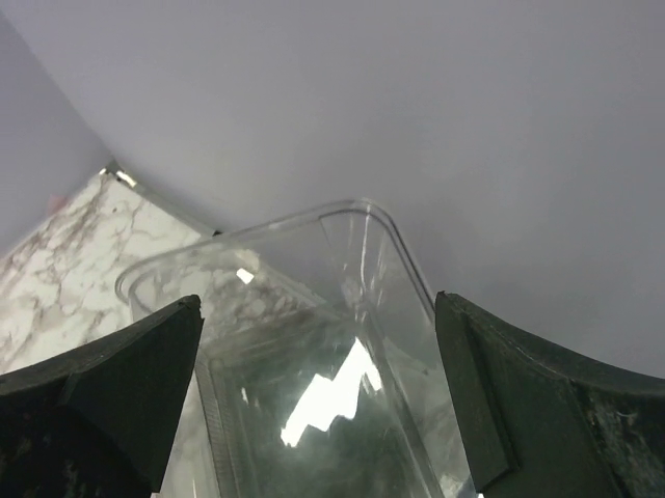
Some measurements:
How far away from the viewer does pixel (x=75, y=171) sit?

25.7in

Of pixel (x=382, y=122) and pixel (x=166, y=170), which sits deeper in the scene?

pixel (x=166, y=170)

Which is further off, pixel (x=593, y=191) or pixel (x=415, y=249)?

pixel (x=415, y=249)

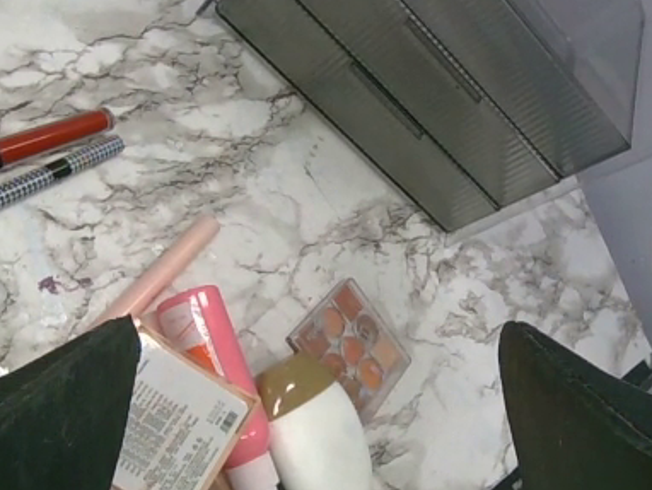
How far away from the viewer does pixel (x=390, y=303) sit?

18.2in

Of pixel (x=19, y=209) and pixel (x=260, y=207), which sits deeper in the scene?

pixel (x=260, y=207)

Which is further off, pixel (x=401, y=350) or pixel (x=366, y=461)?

pixel (x=401, y=350)

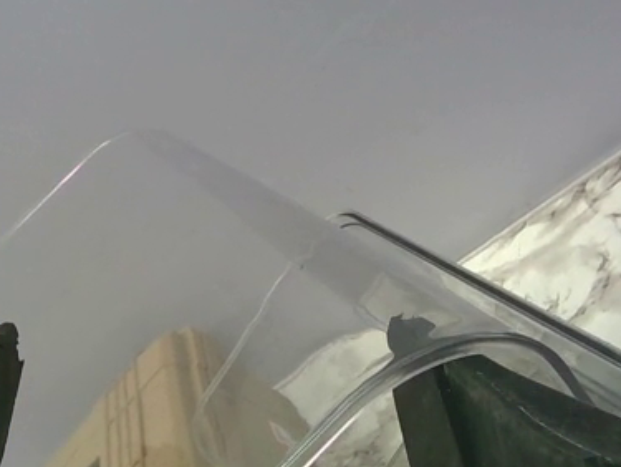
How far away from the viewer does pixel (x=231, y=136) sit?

24.1in

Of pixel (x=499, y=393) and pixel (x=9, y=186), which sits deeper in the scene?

pixel (x=9, y=186)

